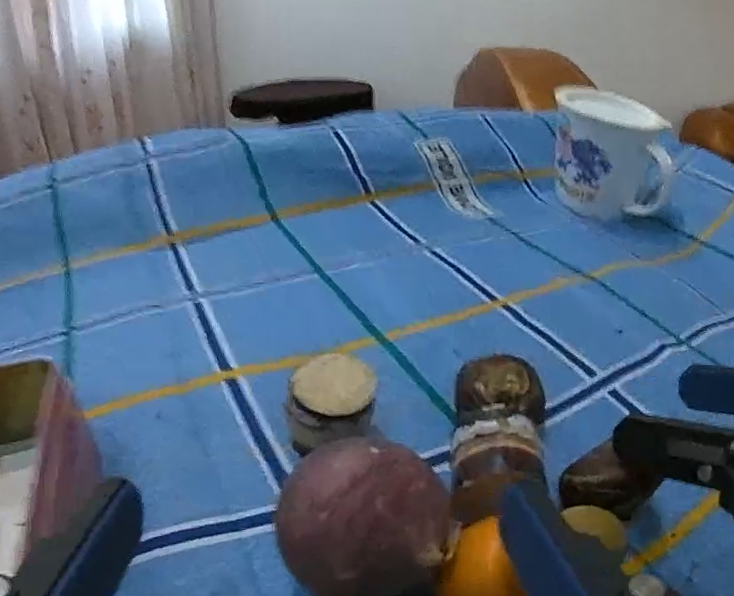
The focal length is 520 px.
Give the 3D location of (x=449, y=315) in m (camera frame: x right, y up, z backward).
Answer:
(0.045, -0.009, -0.273)

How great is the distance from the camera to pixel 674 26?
2008 millimetres

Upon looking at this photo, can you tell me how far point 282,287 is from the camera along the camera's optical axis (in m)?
0.295

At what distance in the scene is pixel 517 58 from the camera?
135.6cm

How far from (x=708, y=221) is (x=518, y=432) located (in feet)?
1.146

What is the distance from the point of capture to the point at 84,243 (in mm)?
326

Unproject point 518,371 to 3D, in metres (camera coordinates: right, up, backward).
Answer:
(0.063, -0.029, -0.203)

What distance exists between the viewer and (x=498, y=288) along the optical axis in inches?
11.74

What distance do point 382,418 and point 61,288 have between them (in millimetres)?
232

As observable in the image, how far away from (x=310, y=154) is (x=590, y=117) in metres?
0.226

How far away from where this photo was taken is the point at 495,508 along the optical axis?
14.5 cm

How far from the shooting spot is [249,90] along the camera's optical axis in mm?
2081

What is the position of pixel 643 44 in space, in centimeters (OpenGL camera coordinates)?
(141.8, 130.5, -208.8)

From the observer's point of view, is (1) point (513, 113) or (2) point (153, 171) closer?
(2) point (153, 171)

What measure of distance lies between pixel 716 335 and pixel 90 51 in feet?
5.766

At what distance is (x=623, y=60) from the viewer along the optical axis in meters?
2.149

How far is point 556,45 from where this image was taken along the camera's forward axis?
2.165 metres

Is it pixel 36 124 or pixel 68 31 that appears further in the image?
pixel 68 31

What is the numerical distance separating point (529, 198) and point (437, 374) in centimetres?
25.9

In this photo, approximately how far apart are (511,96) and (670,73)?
5.224 ft

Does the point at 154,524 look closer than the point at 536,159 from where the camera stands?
Yes

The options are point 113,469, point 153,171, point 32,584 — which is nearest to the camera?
point 32,584

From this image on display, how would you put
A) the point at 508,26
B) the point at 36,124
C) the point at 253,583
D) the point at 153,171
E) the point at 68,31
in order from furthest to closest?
1. the point at 508,26
2. the point at 68,31
3. the point at 36,124
4. the point at 153,171
5. the point at 253,583
